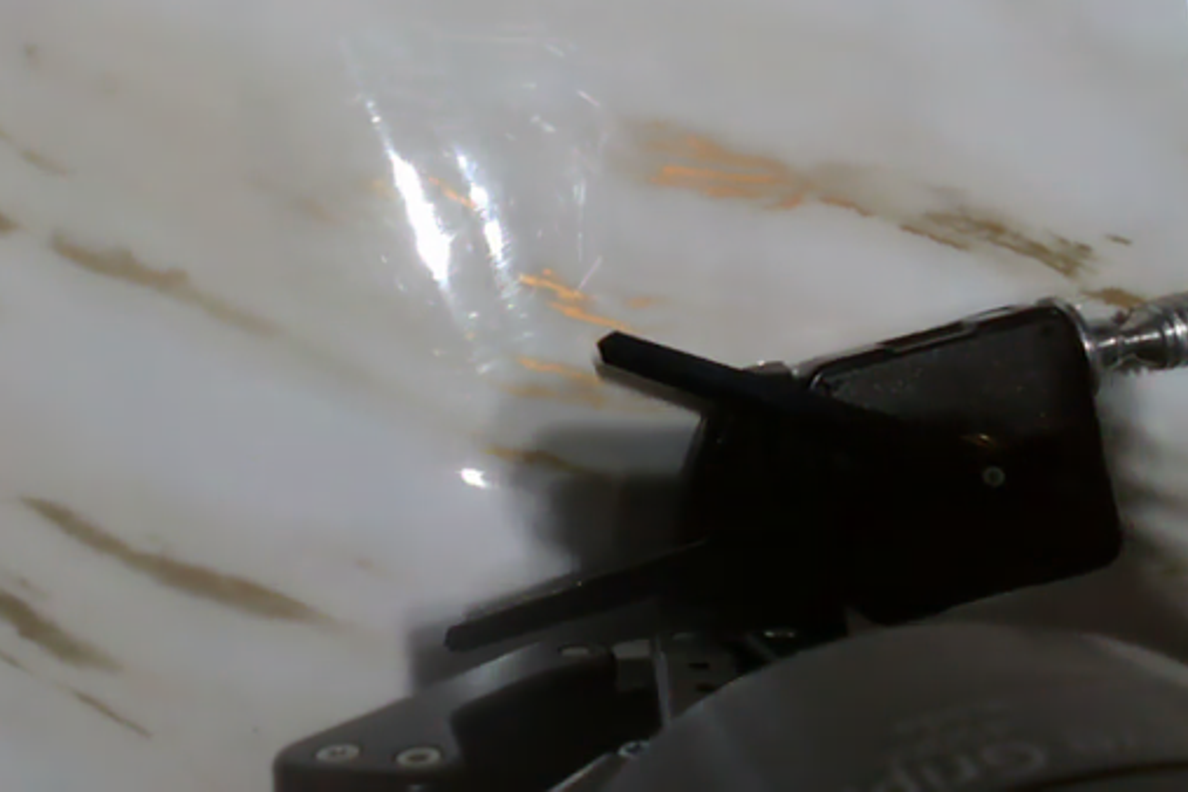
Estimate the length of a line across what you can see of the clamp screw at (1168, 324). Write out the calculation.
Actual size ≈ 1.5 cm
Edge pixels: (1163, 298), (1178, 366)
Apparent size = √((1178 − 1163)² + (366 − 298)²) = 70 px
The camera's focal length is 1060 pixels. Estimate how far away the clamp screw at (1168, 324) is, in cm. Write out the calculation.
Depth = focal length × actual size / apparent size = 1060 × 1.5 / 70 = 22.7 cm
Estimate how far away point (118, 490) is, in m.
0.24
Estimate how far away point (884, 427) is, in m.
0.21
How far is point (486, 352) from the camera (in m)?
0.24
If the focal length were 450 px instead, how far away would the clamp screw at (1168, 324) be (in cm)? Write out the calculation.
Depth = focal length × actual size / apparent size = 450 × 1.5 / 70 = 9.6 cm
